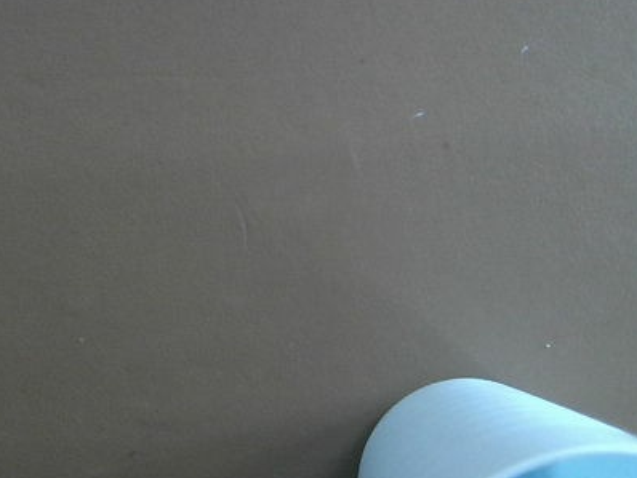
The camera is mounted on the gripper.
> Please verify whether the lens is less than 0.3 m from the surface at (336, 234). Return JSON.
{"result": true}
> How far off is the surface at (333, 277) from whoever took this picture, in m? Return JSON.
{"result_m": 0.203}
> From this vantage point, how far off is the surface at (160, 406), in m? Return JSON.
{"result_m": 0.200}
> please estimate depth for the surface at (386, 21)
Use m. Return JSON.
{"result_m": 0.201}
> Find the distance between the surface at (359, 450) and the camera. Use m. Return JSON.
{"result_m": 0.206}
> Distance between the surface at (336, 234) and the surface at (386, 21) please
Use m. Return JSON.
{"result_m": 0.059}
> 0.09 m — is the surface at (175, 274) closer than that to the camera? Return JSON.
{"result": false}
